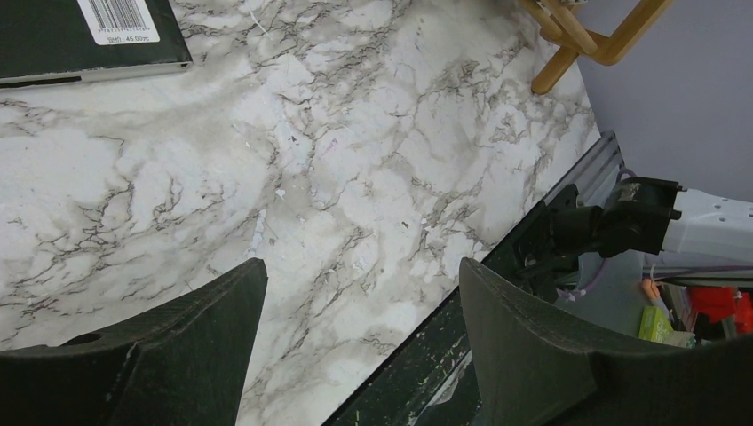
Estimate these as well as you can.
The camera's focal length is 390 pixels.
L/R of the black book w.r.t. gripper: left
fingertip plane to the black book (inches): 5.2
